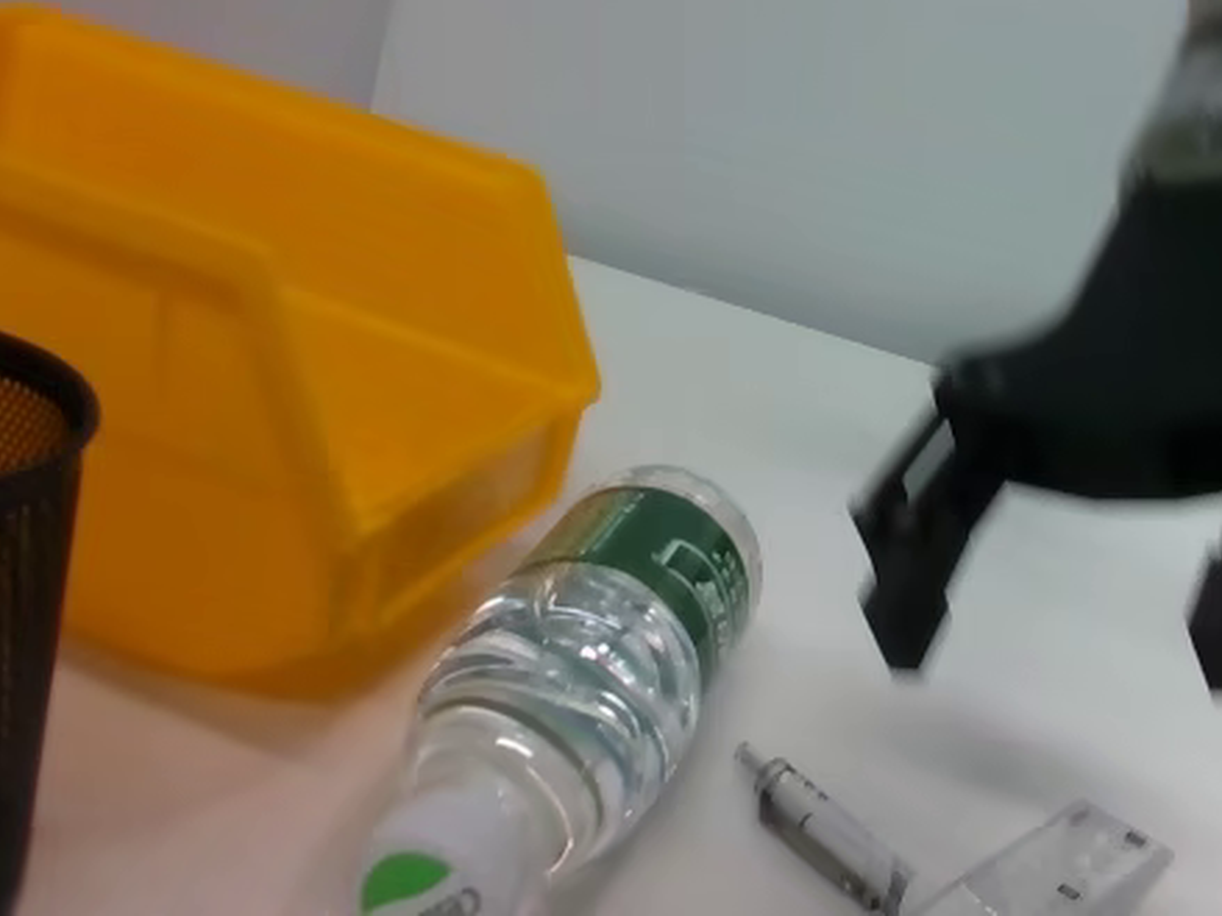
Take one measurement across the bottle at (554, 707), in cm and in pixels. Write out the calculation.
Real size ≈ 5.9 cm
Endpoints: (446, 654), (673, 767)
Size in pixels = √((673 − 446)² + (767 − 654)²) = 254 px
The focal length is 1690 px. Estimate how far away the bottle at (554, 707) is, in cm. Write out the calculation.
Depth = focal length × real size ÷ size in pixels = 1690 × 5.9 ÷ 254 = 39.3 cm
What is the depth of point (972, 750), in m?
0.494
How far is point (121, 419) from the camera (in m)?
0.406
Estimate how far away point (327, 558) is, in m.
0.398
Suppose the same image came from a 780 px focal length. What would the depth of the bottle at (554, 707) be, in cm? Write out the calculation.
Depth = focal length × real size ÷ size in pixels = 780 × 5.9 ÷ 254 = 18.1 cm
